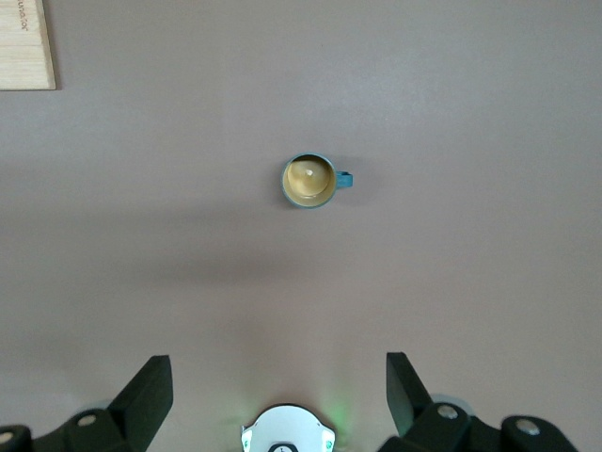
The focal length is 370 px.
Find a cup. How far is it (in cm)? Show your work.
Location: (310, 181)
Endpoints: (298, 154), (328, 201)
Size in the image = sqrt((328 - 298)**2 + (201 - 154)**2) = 56 px
True size ~ 9.3 cm
Distance from the camera = focal length * true size / size in the image = 370 * 9.3 / 56 = 61.4 cm
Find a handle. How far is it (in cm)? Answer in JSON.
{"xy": [343, 178], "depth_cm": 59.1}
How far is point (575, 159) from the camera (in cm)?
59.8
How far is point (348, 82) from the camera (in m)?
0.583
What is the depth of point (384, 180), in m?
0.616
